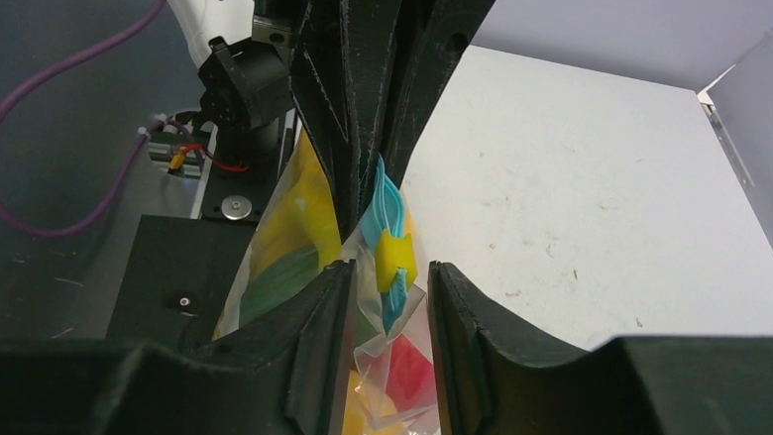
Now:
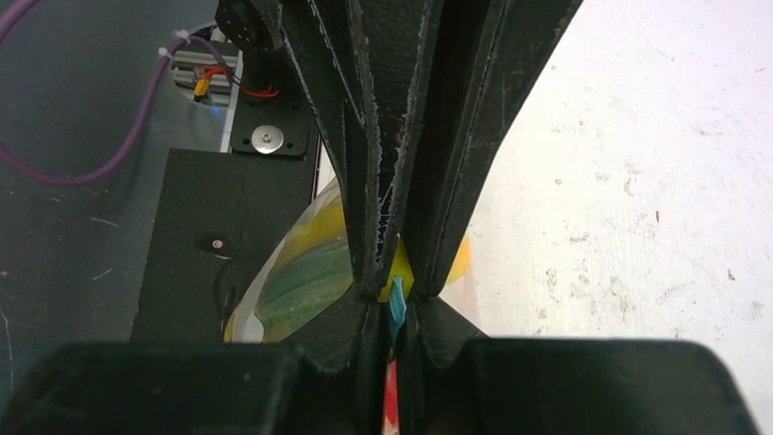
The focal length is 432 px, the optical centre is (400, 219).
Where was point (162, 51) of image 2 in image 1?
[141, 129]
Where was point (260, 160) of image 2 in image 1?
[228, 226]
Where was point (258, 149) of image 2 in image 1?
[227, 215]
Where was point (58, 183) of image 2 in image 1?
[25, 245]
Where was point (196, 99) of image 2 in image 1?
[170, 172]
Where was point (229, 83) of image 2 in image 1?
[202, 159]
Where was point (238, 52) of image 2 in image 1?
[211, 134]
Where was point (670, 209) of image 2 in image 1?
[584, 268]
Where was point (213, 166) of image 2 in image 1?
[183, 231]
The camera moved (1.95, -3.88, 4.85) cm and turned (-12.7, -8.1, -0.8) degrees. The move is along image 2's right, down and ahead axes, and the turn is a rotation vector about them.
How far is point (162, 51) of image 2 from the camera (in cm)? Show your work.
Same point in image 1: (141, 129)
Lens distortion: small
Without the rotation = (141, 129) rotated by (12.7, 8.1, 0.8) degrees = (205, 30)
Parallax in x = 205 - 162 = 43 px
Pixels from centre = 205 - 400 = -195 px
Depth = (focal length * move right - pixels from centre * move ahead) / parallax = (432 * 1.95 - (-195) * 4.85) / 43 = (842.4 - (-945.75)) / 43 = 1788.15 / 43 = 41.6 cm
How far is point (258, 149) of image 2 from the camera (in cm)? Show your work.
Same point in image 1: (227, 215)
Lens distortion: small
Without the rotation = (227, 215) rotated by (12.7, 8.1, 0.8) degrees = (292, 118)
Parallax in x = 292 - 258 = 34 px
Pixels from centre = 292 - 400 = -108 px
Depth = (focal length * move right - pixels from centre * move ahead) / parallax = (432 * 1.95 - (-108) * 4.85) / 34 = (842.4 - (-523.8)) / 34 = 1366.2 / 34 = 40.2 cm
